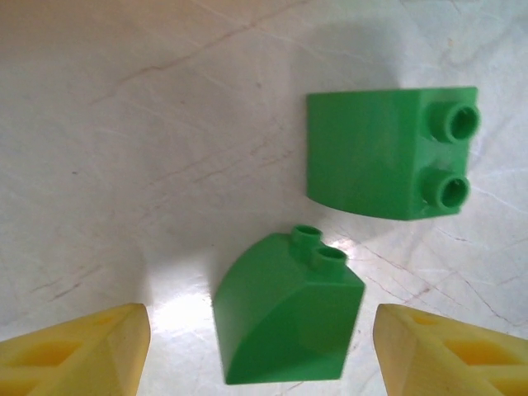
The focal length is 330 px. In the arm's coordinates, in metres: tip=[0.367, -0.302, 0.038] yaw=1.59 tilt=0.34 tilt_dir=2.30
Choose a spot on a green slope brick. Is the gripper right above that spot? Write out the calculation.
Green slope brick: at (289, 317)
Going straight down, the gripper lands at: (262, 321)
Gap right in the picture ~ 0.003 m
Gap up in the picture ~ 0.011 m
Picture right, in the arm's axes = (cos(yaw), sin(yaw)) = (cos(1.59), sin(1.59)) = (-0.019, 1.000)
Picture up, in the arm's axes = (-sin(yaw), cos(yaw)) = (-1.000, -0.019)
Move = gap right * picture right + gap up * picture up = 0.003 * (-0.019, 1.000) + 0.011 * (-1.000, -0.019) = (-0.011, 0.003) m
Target = tip + move = (0.367, -0.302) + (-0.011, 0.003) = (0.356, -0.299) m
Distance to move = sqrt((-0.011)**2 + 0.003**2) = 0.011 m
Lined up (within 0.02 m)? 0.011 < 0.02, so yes
